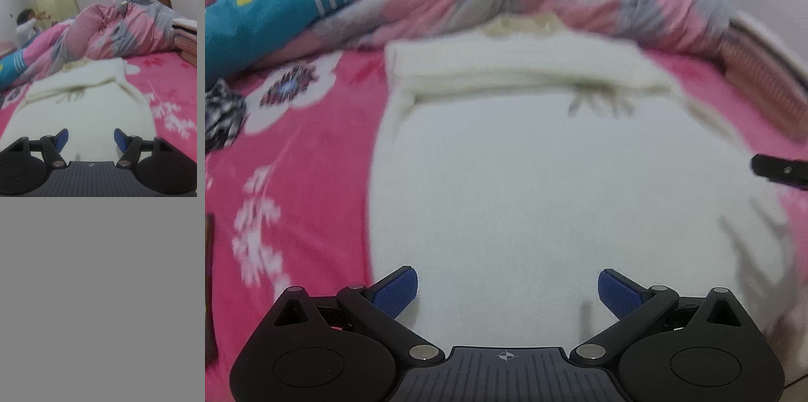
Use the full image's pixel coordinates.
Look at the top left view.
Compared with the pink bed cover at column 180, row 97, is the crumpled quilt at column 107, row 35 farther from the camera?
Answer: Yes.
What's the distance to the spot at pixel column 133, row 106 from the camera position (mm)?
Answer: ~238 mm.
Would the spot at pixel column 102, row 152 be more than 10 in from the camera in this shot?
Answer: No.
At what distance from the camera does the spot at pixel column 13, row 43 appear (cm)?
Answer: ~123.4 cm.
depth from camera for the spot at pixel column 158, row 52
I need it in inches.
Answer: ~19.6 in.
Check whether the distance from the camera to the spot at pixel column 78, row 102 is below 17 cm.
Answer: No.
